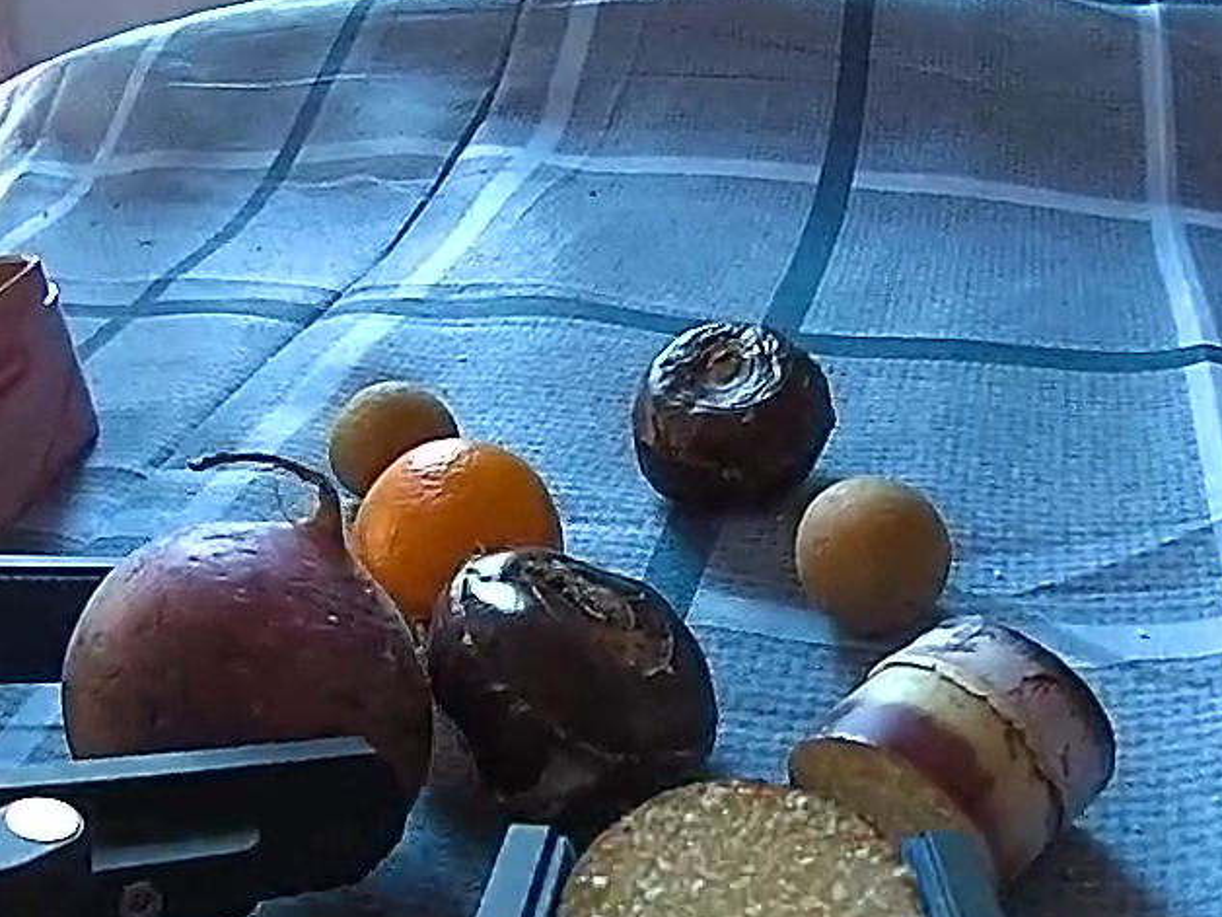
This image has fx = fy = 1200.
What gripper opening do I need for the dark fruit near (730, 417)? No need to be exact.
4 centimeters
